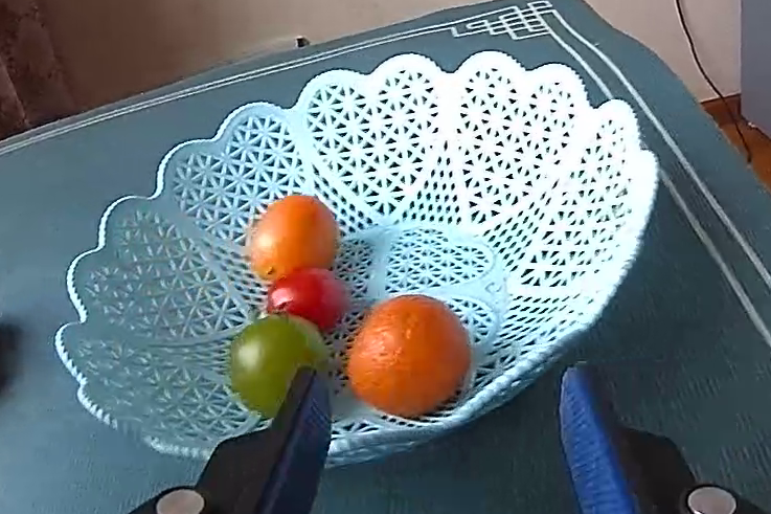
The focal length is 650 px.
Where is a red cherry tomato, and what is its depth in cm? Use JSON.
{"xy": [307, 295], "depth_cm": 23.1}
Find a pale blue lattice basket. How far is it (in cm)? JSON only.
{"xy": [452, 111], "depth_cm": 29.8}
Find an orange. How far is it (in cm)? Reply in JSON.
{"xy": [409, 355], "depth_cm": 18.5}
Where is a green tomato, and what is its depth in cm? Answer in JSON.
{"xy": [273, 360], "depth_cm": 19.8}
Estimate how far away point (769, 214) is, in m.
0.262
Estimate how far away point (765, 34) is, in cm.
146.7
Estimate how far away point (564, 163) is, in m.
0.254
